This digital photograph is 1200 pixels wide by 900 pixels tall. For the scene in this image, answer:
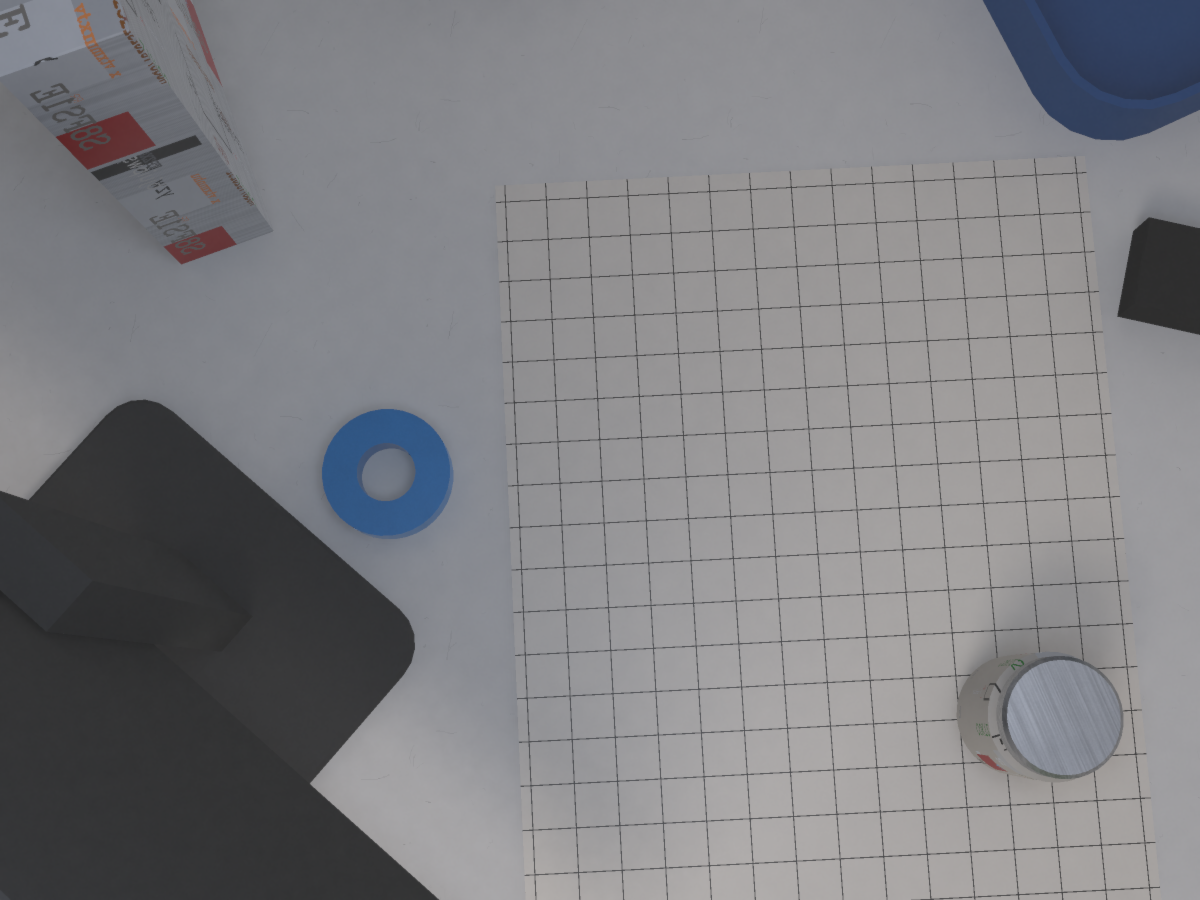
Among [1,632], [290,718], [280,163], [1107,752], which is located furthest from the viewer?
[280,163]

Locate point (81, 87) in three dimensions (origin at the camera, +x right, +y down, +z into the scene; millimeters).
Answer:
(-216, -151, 657)

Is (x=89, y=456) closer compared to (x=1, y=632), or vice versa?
(x=1, y=632)

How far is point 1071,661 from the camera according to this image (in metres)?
0.76

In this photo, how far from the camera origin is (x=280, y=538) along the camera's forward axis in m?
0.86

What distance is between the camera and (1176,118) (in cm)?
90.1

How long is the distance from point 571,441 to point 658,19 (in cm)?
25.4

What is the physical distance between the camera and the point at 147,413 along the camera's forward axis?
0.87 meters

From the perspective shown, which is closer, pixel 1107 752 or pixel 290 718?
pixel 1107 752

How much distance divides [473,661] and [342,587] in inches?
3.23

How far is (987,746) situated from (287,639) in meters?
0.37

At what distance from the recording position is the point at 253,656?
853mm

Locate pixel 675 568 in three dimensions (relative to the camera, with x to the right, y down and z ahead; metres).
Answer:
(0.042, 0.065, 0.868)

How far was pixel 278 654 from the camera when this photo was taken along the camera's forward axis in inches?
33.57

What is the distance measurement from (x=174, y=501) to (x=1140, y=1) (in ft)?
2.04

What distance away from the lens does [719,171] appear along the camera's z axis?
904 mm

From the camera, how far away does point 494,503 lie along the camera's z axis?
34.45 inches
